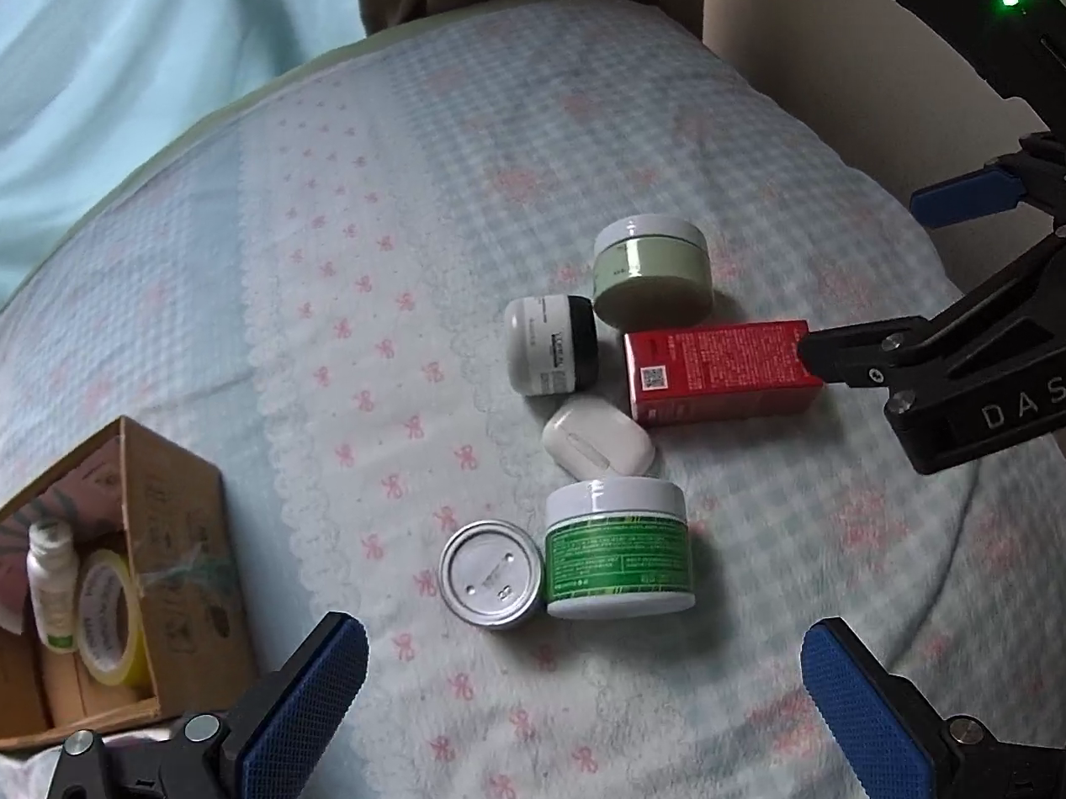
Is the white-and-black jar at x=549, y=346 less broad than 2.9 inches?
Yep.
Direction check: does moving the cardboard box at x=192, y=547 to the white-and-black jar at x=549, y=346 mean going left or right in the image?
Right.
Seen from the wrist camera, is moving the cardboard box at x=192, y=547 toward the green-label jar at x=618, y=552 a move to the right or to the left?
Right.
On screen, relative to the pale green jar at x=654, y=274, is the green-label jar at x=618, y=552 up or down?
Down.
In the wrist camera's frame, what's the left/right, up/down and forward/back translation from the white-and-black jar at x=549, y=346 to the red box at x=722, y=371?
Right by 3.5 inches, down by 0.5 inches, forward by 0.0 inches.
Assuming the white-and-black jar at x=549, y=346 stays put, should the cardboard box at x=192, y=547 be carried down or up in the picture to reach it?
Up.
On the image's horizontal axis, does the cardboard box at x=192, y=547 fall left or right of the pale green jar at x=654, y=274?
Left.
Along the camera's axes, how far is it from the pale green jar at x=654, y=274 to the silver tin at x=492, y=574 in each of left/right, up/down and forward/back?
Left by 3.1 inches, down by 5.9 inches, back by 0.4 inches.
